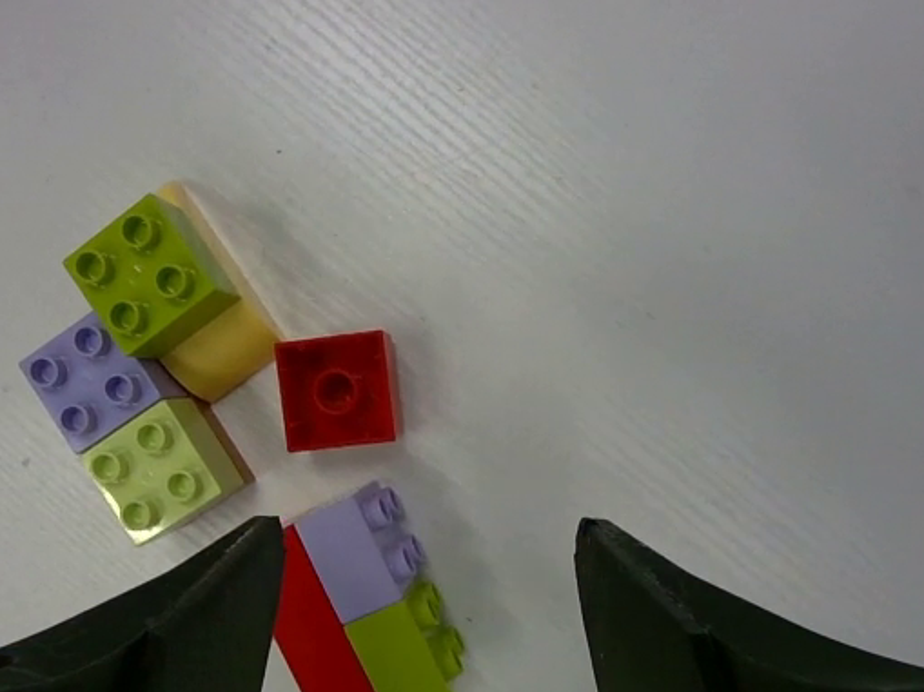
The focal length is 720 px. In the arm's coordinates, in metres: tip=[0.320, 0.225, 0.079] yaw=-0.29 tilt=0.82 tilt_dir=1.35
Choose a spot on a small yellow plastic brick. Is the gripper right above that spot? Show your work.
Small yellow plastic brick: pixel (227, 349)
Where the gripper would land: (448, 489)
Offset right in the picture ≈ -0.064 m
Offset up in the picture ≈ 0.043 m
Picture right, in the arm's axes = (cos(yaw), sin(yaw)) = (cos(-0.29), sin(-0.29)) = (0.958, -0.286)
Picture up, in the arm's axes = (-sin(yaw), cos(yaw)) = (0.286, 0.958)
Move = offset right · picture right + offset up · picture up = -0.064 · (0.958, -0.286) + 0.043 · (0.286, 0.958) = (-0.049, 0.059) m
Target = tip + move = (0.320, 0.225) + (-0.049, 0.059) = (0.271, 0.284) m
Distance to move = √((-0.049)² + 0.059²) = 0.077 m
Lined up (within 0.02 m)? 0.077 ≥ 0.02, so no
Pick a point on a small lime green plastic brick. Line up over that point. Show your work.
Small lime green plastic brick: pixel (151, 280)
Where the gripper would land: (448, 489)
Offset right in the picture ≈ -0.076 m
Offset up in the picture ≈ 0.060 m
Picture right, in the arm's axes = (cos(yaw), sin(yaw)) = (cos(-0.29), sin(-0.29)) = (0.958, -0.286)
Picture up, in the arm's axes = (-sin(yaw), cos(yaw)) = (0.286, 0.958)
Move = offset right · picture right + offset up · picture up = -0.076 · (0.958, -0.286) + 0.060 · (0.286, 0.958) = (-0.056, 0.079) m
Target = tip + move = (0.320, 0.225) + (-0.056, 0.079) = (0.264, 0.304) m
Distance to move = √((-0.056)² + 0.079²) = 0.097 m
Lined up before moving (within 0.02 m)? 0.097 ≥ 0.02, so no
